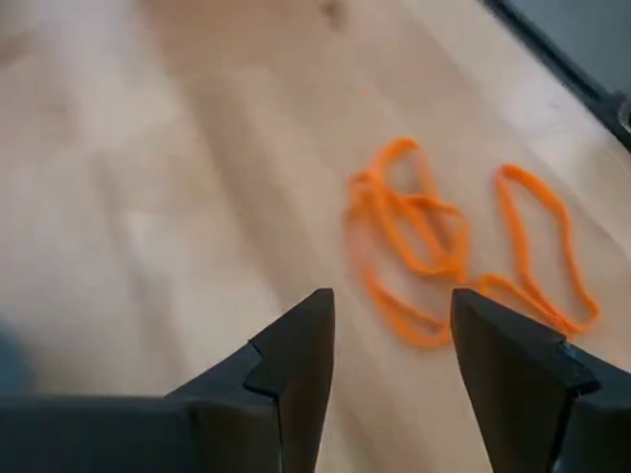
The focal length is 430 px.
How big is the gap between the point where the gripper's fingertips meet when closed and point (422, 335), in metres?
0.055

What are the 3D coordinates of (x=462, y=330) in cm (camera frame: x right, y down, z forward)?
(3.6, 2.3, 10.1)

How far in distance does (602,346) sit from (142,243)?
7.33 inches

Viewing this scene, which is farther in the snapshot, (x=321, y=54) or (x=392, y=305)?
(x=321, y=54)

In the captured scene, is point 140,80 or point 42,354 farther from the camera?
point 140,80

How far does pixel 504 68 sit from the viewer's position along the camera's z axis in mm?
225

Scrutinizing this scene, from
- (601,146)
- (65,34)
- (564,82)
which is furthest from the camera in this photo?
(65,34)

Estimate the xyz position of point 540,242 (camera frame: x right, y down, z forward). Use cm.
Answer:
(9.7, 0.3, 17.3)

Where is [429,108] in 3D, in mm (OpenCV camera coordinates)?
(58, -65, 212)

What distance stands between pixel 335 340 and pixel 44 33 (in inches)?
9.08

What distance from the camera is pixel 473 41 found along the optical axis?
0.236 meters

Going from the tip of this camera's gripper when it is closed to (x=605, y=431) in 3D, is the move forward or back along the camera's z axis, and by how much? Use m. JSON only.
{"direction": "back", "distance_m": 0.059}

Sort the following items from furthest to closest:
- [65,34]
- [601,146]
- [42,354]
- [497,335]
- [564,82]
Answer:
[65,34], [564,82], [601,146], [42,354], [497,335]

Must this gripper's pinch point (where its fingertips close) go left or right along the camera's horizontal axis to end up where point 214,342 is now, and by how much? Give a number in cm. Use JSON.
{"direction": "left", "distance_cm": 5.7}

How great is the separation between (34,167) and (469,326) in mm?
198

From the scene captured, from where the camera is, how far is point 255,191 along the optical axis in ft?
0.626

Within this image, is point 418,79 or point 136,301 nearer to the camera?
point 136,301

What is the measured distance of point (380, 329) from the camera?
0.159 meters

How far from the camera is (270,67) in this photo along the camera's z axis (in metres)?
0.228

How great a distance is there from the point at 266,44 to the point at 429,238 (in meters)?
0.144

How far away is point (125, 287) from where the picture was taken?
6.75 inches

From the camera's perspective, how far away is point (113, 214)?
0.188 m

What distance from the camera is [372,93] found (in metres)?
0.218

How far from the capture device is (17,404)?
3.7 cm

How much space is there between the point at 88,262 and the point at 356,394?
0.117 m

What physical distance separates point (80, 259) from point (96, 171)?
0.044 meters

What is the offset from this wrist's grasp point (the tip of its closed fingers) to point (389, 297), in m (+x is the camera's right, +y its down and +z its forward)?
(0.008, 0.004, 0.056)
